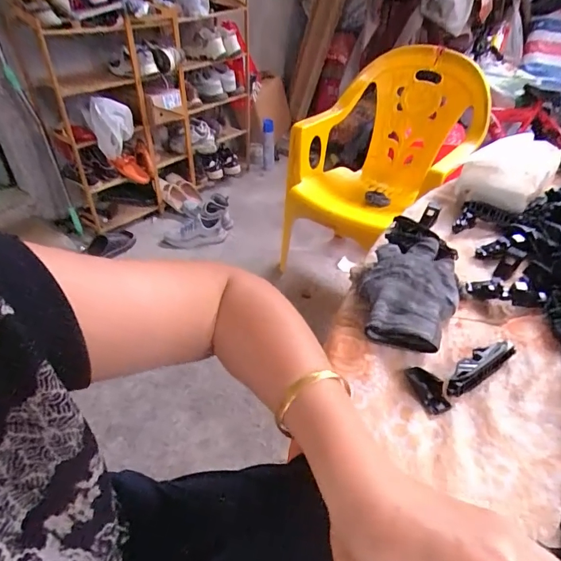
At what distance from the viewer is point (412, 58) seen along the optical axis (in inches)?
57.51

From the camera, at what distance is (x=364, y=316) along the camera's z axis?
0.397 m

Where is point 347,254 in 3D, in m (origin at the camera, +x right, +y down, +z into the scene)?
(0.288, -0.111, 1.733)

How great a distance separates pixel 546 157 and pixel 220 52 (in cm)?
149.7

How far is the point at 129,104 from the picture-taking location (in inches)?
62.49

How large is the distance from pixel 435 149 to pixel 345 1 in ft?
3.712

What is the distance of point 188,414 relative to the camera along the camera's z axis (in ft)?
3.807

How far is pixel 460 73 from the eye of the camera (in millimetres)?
1379

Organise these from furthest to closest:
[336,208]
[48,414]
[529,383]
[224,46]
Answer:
[224,46], [336,208], [529,383], [48,414]

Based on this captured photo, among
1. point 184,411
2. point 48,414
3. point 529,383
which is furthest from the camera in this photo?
point 184,411

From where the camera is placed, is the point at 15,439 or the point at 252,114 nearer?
the point at 15,439

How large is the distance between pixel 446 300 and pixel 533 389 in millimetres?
99

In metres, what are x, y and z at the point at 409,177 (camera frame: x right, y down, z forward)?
(0.483, -0.386, 1.519)

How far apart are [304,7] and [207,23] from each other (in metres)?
0.642

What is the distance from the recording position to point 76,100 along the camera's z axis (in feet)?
4.678

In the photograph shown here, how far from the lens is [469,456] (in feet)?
0.944

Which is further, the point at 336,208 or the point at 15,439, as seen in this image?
the point at 336,208

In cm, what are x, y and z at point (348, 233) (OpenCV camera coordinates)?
(22.9, -15.8, 135.7)

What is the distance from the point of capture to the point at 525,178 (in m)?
0.524

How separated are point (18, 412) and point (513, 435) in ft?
1.064

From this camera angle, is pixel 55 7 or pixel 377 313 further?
pixel 55 7

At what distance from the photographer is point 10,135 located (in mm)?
1499

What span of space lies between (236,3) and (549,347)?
169.7 centimetres
